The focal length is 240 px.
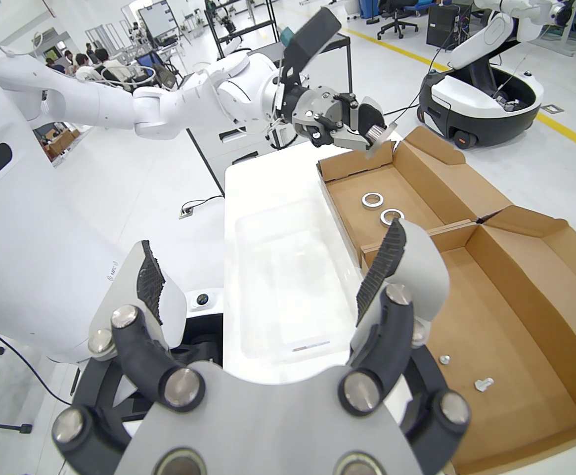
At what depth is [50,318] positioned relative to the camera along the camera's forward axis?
325mm

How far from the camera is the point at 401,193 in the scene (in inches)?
23.59

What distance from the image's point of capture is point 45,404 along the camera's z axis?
1.12 m

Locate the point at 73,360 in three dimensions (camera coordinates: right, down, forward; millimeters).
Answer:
(-360, 208, 375)

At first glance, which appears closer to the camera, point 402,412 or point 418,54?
point 402,412

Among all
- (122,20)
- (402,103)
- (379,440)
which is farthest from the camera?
(122,20)

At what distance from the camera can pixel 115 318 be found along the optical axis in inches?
2.86

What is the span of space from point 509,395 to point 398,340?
0.41m

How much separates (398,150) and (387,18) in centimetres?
485.5

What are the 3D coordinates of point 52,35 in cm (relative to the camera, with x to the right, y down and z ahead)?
(-482.1, -413.6, 402.3)

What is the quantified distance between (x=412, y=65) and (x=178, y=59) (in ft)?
12.92

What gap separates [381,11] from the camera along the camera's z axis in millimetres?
3534

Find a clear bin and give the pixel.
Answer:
(288,271)

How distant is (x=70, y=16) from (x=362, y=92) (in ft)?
20.15

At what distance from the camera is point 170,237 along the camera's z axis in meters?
1.75

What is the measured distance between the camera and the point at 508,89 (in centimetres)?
148.1

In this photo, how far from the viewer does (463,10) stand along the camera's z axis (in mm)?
2587

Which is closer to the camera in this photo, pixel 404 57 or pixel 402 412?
pixel 402 412
